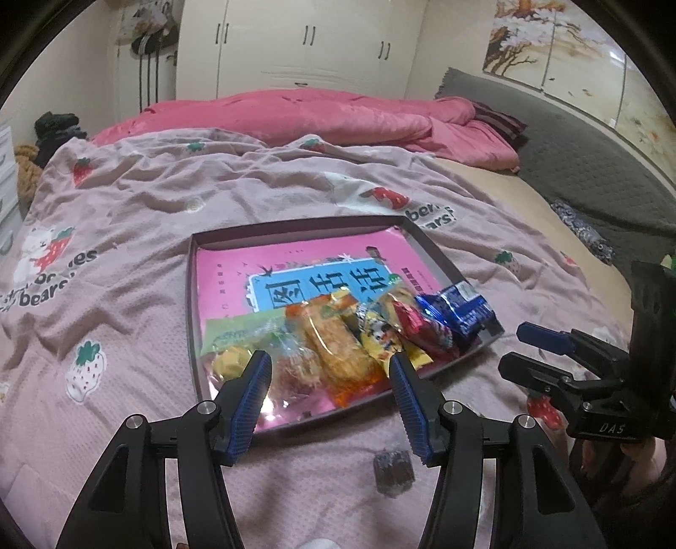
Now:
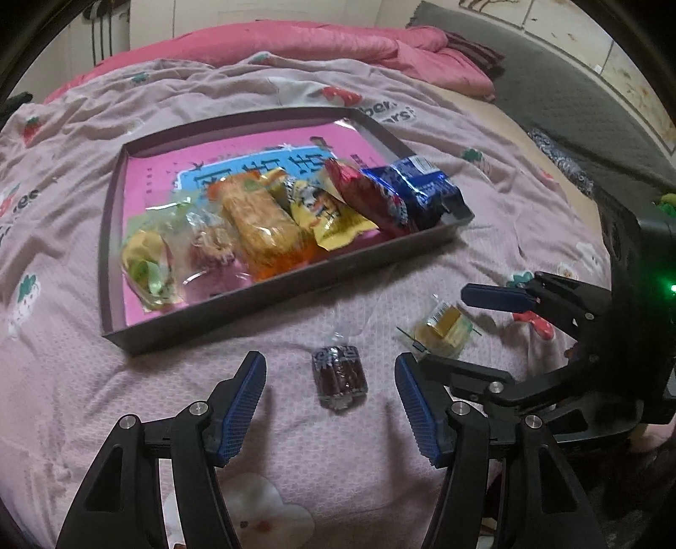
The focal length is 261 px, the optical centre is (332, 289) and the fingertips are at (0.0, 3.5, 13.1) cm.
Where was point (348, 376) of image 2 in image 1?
[403, 473]
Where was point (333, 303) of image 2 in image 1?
[391, 415]
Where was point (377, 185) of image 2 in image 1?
[432, 322]
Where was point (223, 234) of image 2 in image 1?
[314, 365]
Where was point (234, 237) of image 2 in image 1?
[320, 366]
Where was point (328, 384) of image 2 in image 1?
[388, 478]
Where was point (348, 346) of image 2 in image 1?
[404, 450]
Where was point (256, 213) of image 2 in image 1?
[335, 343]
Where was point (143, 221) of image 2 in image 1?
[226, 330]
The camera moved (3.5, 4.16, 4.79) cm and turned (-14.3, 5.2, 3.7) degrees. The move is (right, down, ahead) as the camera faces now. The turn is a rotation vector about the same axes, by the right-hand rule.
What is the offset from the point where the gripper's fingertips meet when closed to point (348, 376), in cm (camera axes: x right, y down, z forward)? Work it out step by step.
Same point in image 1: (403, 473)
Lens distortion: too large to triangulate
Depth ≈ 13.6 cm
Right of the camera ≈ 0.8 cm
Down from the camera ≈ 4.7 cm
Offset = (right, down, depth) − fingertips = (0.8, 4.7, 13.6) − (0.0, 3.5, 13.1) = (0.8, 1.2, 0.5) cm
Is that point where the fingertips would close? maybe
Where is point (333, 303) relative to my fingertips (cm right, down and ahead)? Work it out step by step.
Same point in image 1: (391, 415)
Lens distortion: too large to triangulate
Depth ≈ 17.5 cm
Right of the camera = (x − centre x) × depth ÷ focal length = (333 − 332) × 17.5 ÷ 261 = 0.1 cm
Down from the camera = (y − centre y) × depth ÷ focal length = (303 − 289) × 17.5 ÷ 261 = 0.9 cm
Offset = (right, down, depth) − fingertips = (0.1, 0.9, 17.5) − (0.0, 3.5, 13.1) = (0.1, -2.6, 4.4) cm
Is that point where the fingertips would close? no
